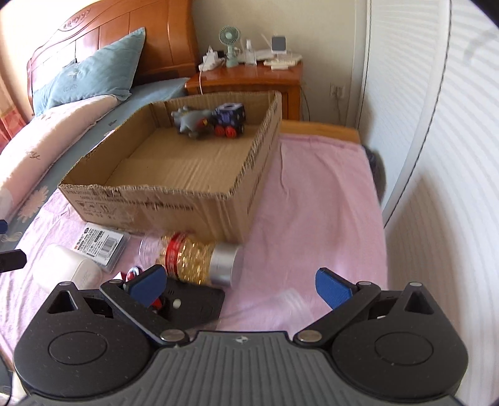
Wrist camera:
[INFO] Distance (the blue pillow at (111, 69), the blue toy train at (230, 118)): 941 mm.
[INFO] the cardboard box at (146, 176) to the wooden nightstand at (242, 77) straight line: 700 mm.
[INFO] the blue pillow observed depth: 818 mm.
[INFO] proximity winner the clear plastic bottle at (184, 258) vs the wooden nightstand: The clear plastic bottle.
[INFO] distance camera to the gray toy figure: 342 mm.
